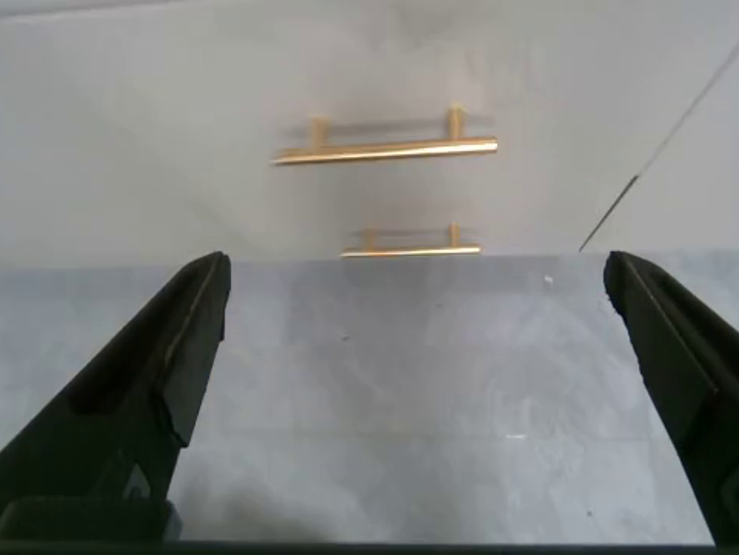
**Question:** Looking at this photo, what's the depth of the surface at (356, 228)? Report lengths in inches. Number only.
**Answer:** 21.7

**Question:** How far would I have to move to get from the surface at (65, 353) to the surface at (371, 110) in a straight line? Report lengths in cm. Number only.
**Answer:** 80.0

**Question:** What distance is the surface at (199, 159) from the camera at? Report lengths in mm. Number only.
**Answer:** 423

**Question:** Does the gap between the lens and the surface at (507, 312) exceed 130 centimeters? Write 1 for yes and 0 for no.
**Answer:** 0

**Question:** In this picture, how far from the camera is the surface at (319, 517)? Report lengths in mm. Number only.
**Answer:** 706

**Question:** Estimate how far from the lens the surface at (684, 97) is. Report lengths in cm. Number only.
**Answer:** 31.3

